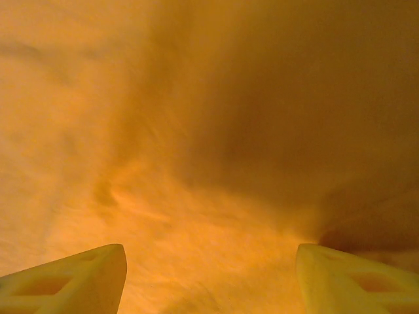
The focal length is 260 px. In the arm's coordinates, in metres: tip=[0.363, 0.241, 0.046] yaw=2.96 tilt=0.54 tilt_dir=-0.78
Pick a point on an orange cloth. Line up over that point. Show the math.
Orange cloth: pixel (197, 150)
Going straight down, the gripper lands at: (234, 232)
Gap right in the picture ≈ -0.016 m
Gap up in the picture ≈ 0.036 m
Picture right, in the arm's axes = (cos(yaw), sin(yaw)) = (cos(2.96), sin(2.96)) = (-0.984, 0.181)
Picture up, in the arm's axes = (-sin(yaw), cos(yaw)) = (-0.181, -0.984)
Move = gap right × picture right + gap up × picture up = -0.016 × (-0.984, 0.181) + 0.036 × (-0.181, -0.984) = (0.009, -0.038) m
Target = tip + move = (0.363, 0.241) + (0.009, -0.038) = (0.372, 0.203) m
Distance to move = √(0.009² + (-0.038)²) = 0.039 m
Lined up to begin with (within 0.02 m)? 0.039 ≥ 0.02, so no
